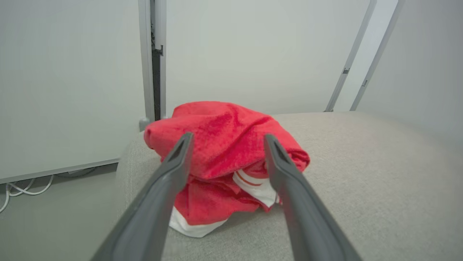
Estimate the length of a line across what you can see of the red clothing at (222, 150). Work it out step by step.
True size ≈ 14.2 cm
Edges: (203, 101), (247, 211)
Apparent size = √((247 − 203)² + (211 − 101)²) = 118 px
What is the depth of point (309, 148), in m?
0.39
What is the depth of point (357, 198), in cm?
27.5
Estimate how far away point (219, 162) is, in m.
0.17
